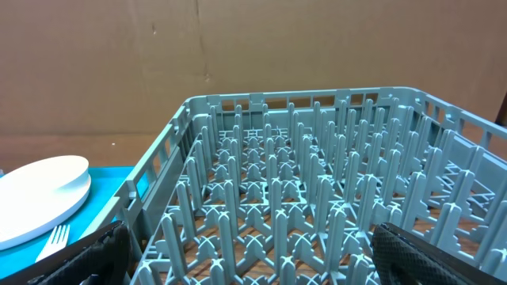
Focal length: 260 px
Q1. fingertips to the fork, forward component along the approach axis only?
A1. ~0.173m

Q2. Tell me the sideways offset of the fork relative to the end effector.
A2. left 0.249m

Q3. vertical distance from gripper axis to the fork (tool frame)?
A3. down 0.179m

